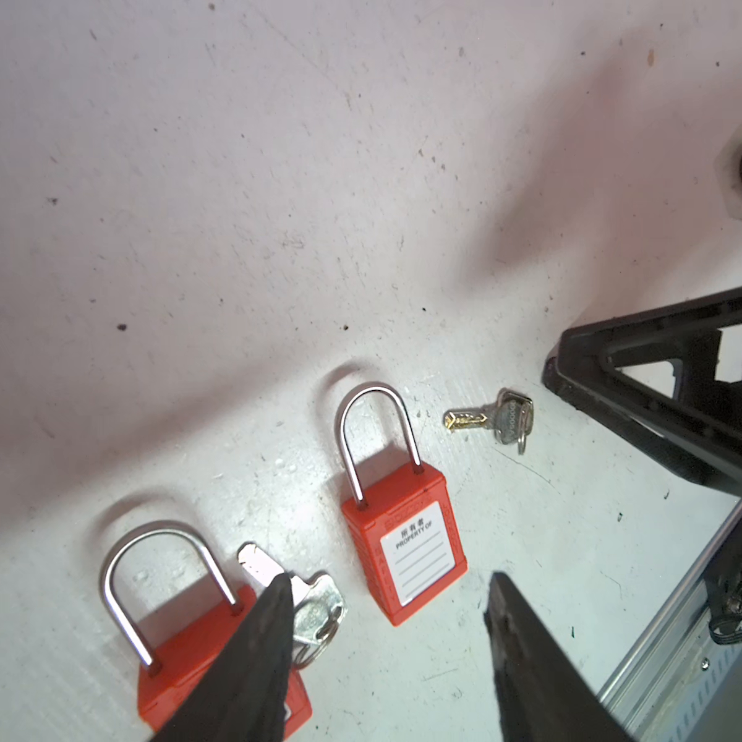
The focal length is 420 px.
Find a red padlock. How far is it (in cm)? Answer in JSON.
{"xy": [400, 519], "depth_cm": 15.4}
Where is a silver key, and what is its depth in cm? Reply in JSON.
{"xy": [318, 598], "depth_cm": 16.2}
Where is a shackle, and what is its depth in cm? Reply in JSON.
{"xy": [367, 388], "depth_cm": 15.1}
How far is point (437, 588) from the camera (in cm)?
16.8
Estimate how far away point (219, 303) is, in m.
0.134
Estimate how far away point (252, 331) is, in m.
0.140
